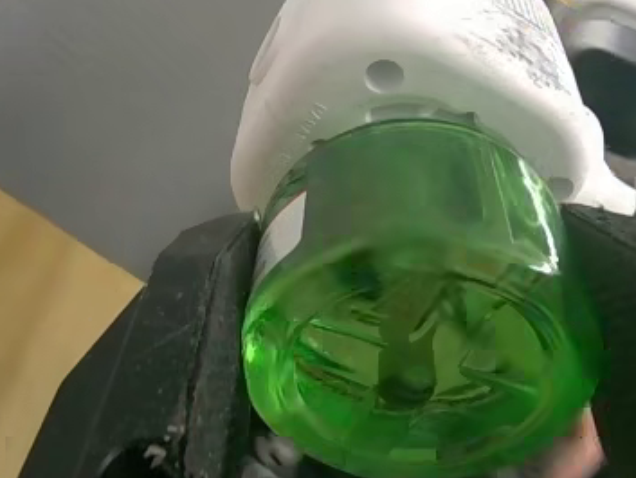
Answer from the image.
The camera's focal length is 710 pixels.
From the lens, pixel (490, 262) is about 76 mm away.
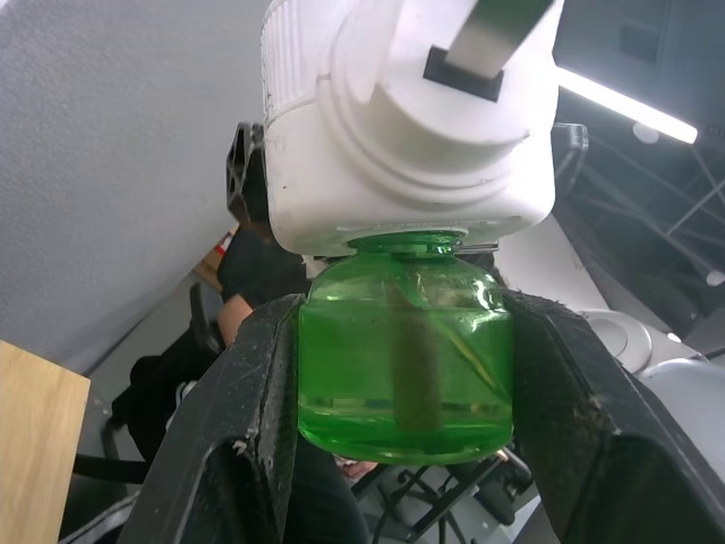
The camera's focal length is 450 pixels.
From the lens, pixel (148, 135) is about 631 mm away.
